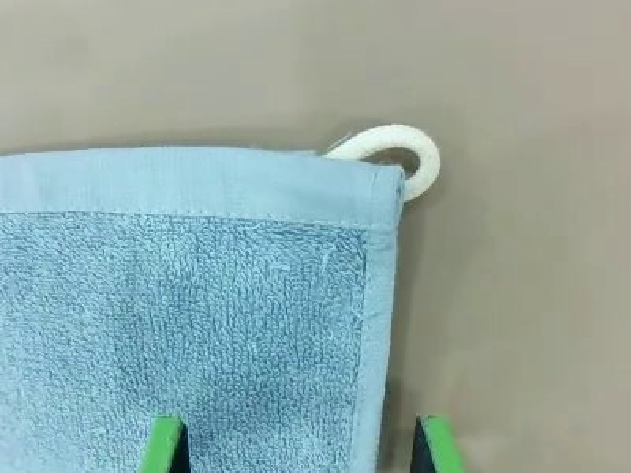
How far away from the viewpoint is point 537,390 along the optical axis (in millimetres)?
151

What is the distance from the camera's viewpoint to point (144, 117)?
6.06 inches

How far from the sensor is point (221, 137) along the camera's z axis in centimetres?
15.2

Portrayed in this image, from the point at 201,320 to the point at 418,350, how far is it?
0.06 metres

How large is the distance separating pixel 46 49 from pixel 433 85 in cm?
11.4

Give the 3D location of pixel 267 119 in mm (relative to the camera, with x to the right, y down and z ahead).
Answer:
(-13, -31, 150)

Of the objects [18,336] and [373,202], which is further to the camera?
[18,336]

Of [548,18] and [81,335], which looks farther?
[81,335]

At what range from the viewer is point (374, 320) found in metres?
0.15

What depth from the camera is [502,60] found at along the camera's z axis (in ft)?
0.46

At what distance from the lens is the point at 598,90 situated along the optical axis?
0.449 feet

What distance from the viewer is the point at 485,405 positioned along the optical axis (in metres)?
0.15

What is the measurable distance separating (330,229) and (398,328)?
0.03 meters

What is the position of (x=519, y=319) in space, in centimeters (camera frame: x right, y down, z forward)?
(5.6, 2.2, 14.9)

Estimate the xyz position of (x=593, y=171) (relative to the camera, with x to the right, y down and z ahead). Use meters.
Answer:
(0.075, -0.018, 0.140)

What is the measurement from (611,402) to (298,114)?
4.81 inches

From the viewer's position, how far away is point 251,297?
15.0 cm

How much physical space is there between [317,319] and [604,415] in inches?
3.59

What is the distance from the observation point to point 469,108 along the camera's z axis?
0.468 feet

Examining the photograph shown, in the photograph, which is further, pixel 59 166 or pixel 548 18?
pixel 59 166

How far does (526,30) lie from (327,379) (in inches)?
4.24
